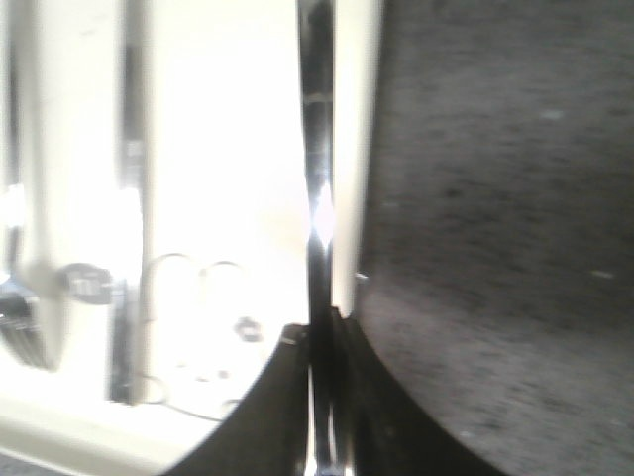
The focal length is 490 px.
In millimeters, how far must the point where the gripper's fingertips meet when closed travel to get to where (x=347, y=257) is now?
67

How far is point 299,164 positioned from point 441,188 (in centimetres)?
5.2

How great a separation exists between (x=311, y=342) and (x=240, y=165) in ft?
0.335

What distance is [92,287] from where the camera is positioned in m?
0.211

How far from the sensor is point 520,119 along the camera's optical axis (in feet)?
0.538

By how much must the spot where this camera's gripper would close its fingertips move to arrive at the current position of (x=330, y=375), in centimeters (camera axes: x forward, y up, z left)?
(-2.4, 0.4, 0.0)

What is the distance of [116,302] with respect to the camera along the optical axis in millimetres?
209

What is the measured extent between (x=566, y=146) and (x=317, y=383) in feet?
0.399

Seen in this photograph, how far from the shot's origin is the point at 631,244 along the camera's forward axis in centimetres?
16.2

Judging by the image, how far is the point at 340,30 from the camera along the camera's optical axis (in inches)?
6.70

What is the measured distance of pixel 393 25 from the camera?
0.168 metres

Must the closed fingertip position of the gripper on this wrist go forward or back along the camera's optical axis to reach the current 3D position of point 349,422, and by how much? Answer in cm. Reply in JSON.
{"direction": "back", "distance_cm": 4.3}

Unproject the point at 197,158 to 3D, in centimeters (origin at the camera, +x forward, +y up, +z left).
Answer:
(19.1, 2.7, 4.5)

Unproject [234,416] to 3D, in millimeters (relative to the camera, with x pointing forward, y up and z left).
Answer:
(76, -29, 12)

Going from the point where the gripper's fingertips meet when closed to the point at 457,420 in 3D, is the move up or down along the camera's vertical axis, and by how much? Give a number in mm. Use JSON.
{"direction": "down", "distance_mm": 41}

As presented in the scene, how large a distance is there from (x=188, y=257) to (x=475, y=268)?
111 mm

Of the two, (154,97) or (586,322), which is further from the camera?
(154,97)

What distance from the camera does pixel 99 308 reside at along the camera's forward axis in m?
0.212

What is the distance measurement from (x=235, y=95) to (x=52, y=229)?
0.328 ft

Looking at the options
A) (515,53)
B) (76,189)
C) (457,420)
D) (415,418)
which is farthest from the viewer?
(76,189)

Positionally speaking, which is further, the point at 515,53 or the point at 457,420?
the point at 457,420

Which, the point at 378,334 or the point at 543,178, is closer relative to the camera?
the point at 543,178

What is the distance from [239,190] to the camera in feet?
0.621

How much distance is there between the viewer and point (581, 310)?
0.554 feet

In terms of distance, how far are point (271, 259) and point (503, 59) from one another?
0.108 meters

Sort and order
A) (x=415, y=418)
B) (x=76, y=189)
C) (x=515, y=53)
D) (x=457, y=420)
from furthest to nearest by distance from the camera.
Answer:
(x=76, y=189) → (x=457, y=420) → (x=515, y=53) → (x=415, y=418)

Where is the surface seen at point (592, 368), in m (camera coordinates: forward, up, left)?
(0.171, -0.049, -0.097)
